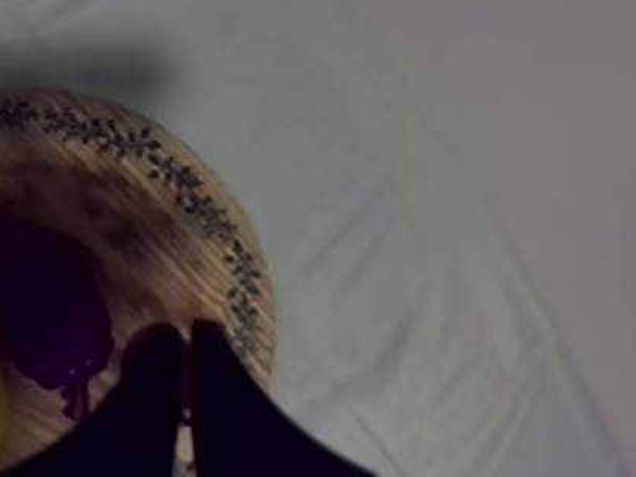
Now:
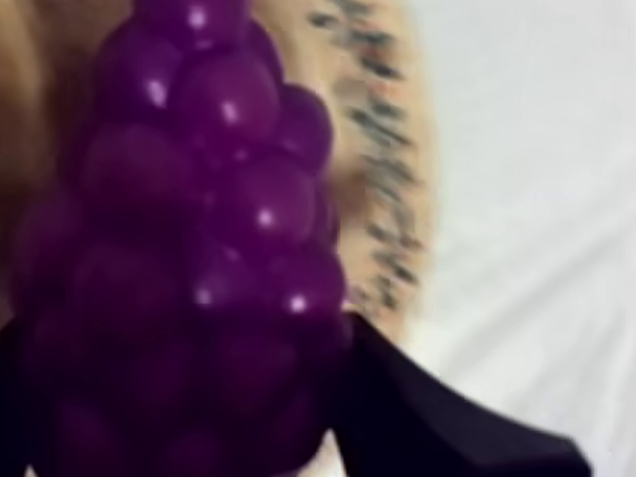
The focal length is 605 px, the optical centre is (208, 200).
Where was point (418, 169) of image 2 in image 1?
[255, 218]
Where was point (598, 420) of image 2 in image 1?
[484, 322]
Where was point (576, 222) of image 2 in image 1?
[379, 207]
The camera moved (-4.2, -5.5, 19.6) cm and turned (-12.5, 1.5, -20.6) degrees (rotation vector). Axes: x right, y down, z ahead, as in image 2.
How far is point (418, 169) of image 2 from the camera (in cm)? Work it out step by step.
Same point in image 1: (255, 218)
Lens distortion: too large to triangulate
Estimated depth ≈ 20.0 cm
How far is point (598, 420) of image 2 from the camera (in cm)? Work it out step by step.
Same point in image 1: (484, 322)
Lens distortion: too large to triangulate
Estimated depth ≈ 27.8 cm
